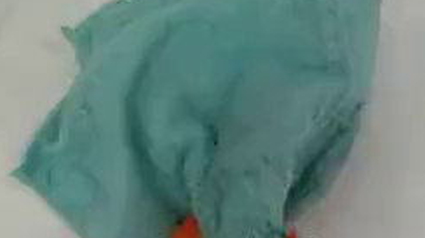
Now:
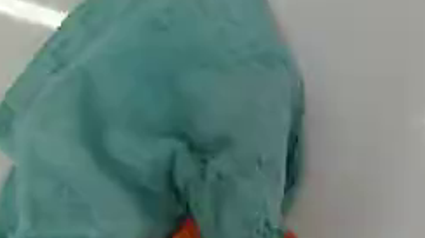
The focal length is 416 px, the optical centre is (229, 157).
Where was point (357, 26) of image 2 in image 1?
out of view
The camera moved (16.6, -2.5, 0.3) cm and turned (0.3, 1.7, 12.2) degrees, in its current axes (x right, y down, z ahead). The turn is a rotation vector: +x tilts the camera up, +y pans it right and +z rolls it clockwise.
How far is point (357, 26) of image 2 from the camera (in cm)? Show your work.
In image 1: out of view, so can't triangulate
Depth by eye ≈ 22.3 cm
